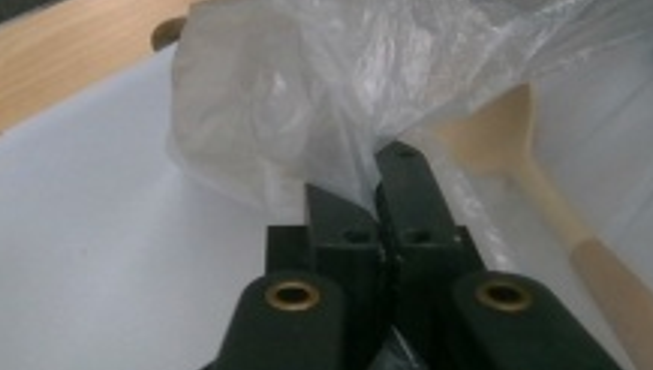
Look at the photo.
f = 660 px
Figure out whether the surface at [25, 94] or the surface at [106, 332] is nearer the camera.

surface at [106, 332]

Figure out whether the surface at [118, 260] or the surface at [419, 341] is nearer the camera.

surface at [419, 341]

What distance is the surface at [121, 148] from the camera at in millimetres? Number only.

364

Looking at this photo, what's the depth of the surface at [230, 260] in millimetres? Number only.

336

